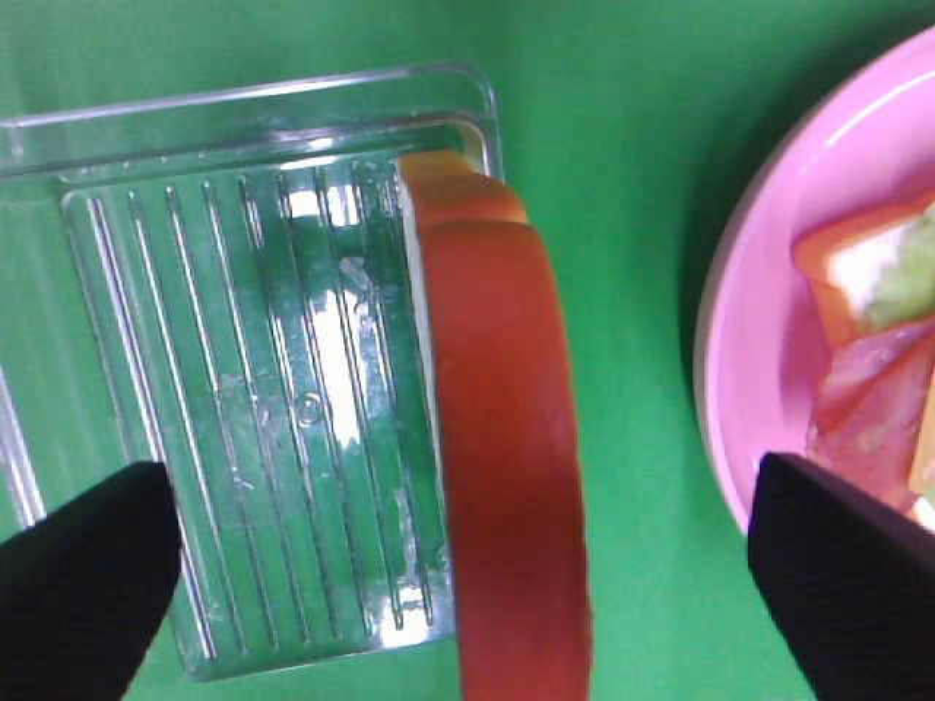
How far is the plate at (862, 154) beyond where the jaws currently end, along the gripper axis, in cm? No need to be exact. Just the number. 12
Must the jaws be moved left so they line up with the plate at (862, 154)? no
